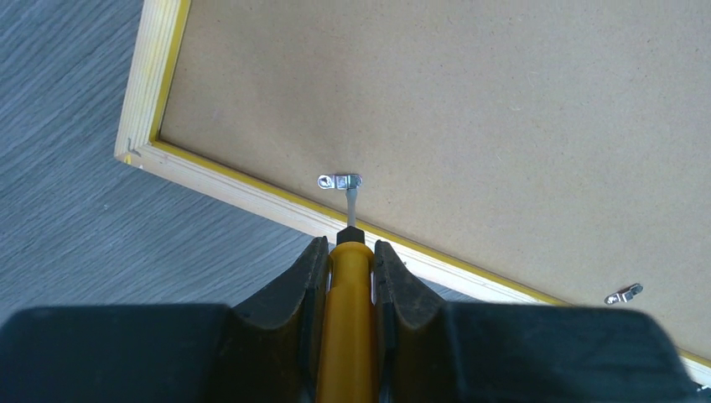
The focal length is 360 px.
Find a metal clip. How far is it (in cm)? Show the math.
Location: (349, 180)
Endpoints: (317, 181), (361, 181)
Size in pixels = 361 - 317 = 44 px
Actual size ~ 2.5 cm
Distance = focal length * actual size / size in pixels = 360 * 2.5 / 44 = 20.5 cm
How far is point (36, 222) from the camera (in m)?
0.218
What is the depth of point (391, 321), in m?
0.070
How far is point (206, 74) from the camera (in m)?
0.181
